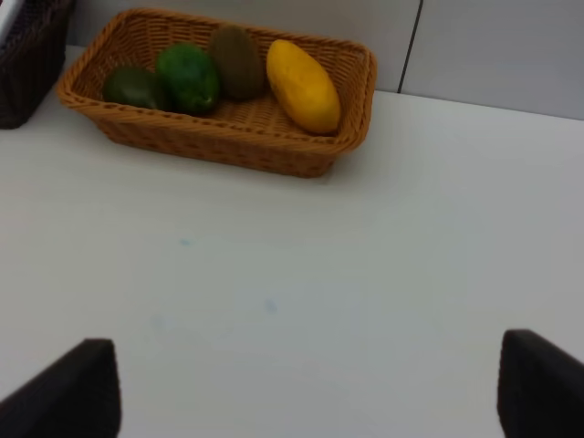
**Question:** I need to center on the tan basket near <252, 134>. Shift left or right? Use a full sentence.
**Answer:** Relative to my fingers, the tan basket near <252, 134> is on my left.

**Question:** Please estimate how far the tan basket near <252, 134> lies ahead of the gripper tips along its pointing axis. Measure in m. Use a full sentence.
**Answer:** The fingertips would draw level with the tan basket near <252, 134> after a forward move of 0.397 m.

